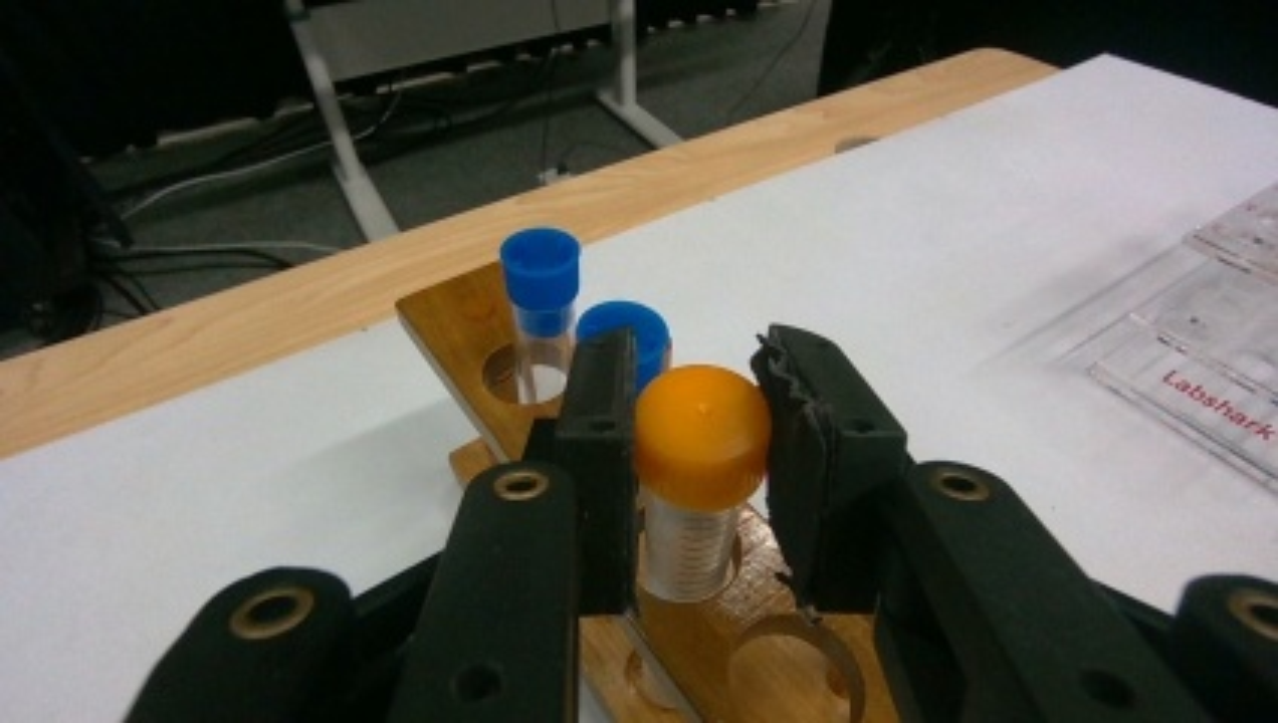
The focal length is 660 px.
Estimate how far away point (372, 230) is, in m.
1.387
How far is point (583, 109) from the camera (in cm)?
183.5
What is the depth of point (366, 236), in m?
1.405
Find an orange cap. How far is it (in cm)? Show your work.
Pixel: (703, 423)
Edges: (703, 366), (703, 510)
Apparent size = 510 - 366 = 144 px
Actual size: about 2.0 cm
Distance from the camera = focal length * actual size / apparent size = 660 * 2.0 / 144 = 9.2 cm
